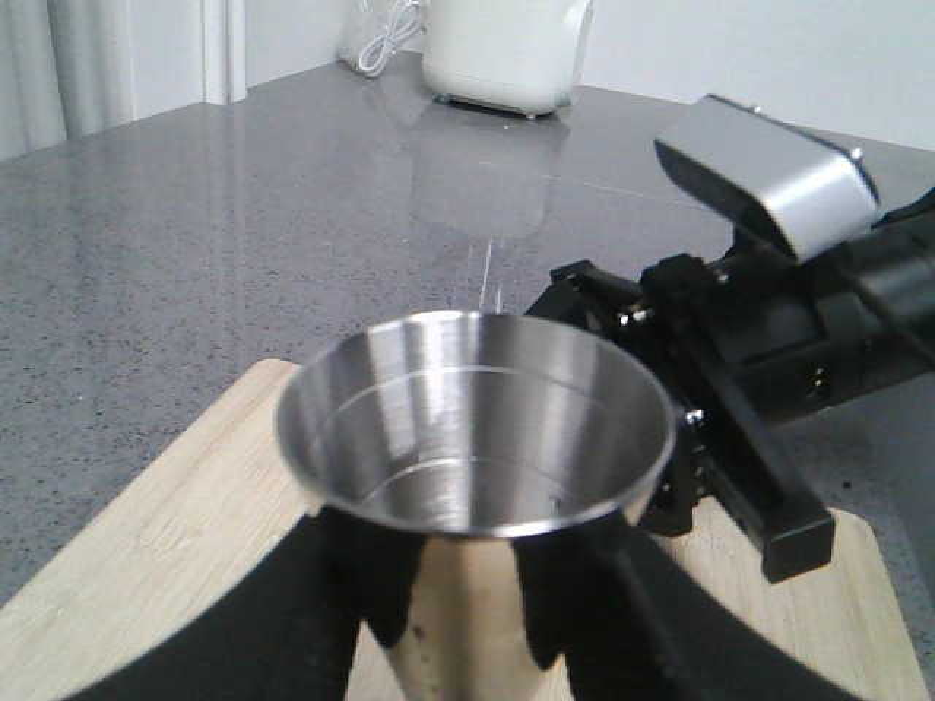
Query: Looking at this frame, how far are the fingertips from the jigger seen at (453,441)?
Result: Around 1.5 cm
